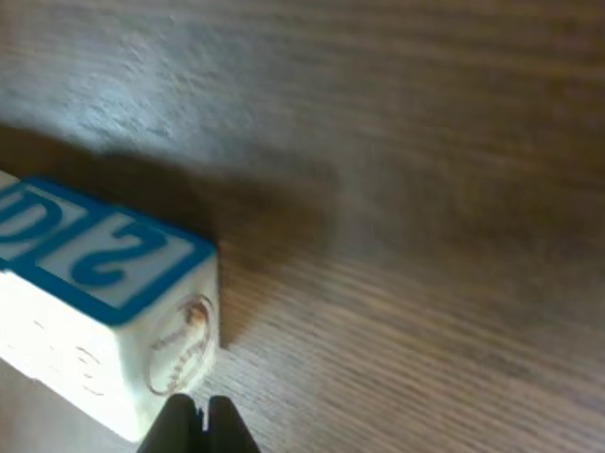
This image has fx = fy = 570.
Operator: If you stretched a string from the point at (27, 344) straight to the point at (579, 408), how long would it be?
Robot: 9.6cm
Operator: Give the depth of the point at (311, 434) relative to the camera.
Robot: 12.3cm
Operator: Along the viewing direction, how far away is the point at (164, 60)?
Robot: 9.6cm
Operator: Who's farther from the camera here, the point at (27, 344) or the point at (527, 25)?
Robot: the point at (27, 344)
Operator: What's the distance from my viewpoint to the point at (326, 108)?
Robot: 8.6cm
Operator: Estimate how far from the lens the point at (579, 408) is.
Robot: 8.9cm
